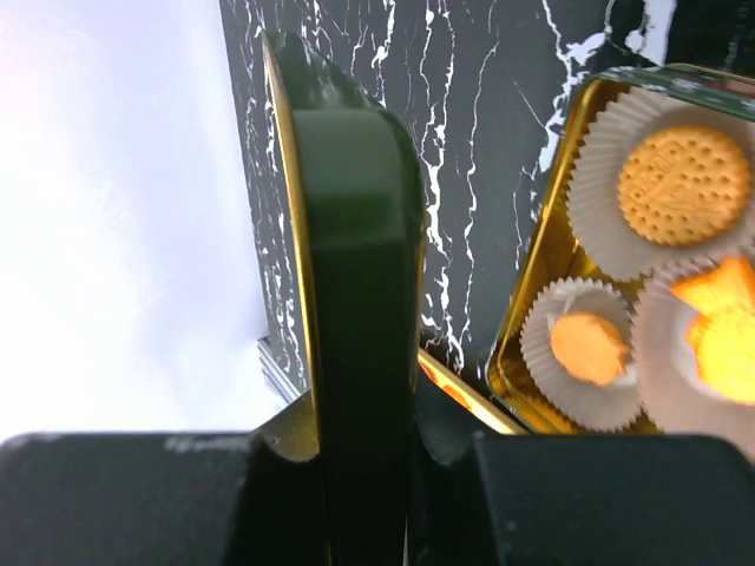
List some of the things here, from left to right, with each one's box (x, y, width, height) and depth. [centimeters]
gold cookie tin: [487, 65, 268, 369]; 22.1 cm
white paper baking cup: [520, 278, 121, 154]; 22.6 cm
small orange cookie: [550, 311, 79, 76]; 23.5 cm
white paper baking cup: [569, 87, 186, 194]; 20.7 cm
round cookie: [618, 125, 133, 121]; 18.0 cm
white paper baking cup: [631, 258, 124, 200]; 19.8 cm
small orange cookie: [671, 257, 84, 147]; 17.6 cm
yellow cookie: [671, 256, 84, 60]; 16.8 cm
yellow cookie: [695, 308, 60, 96]; 17.8 cm

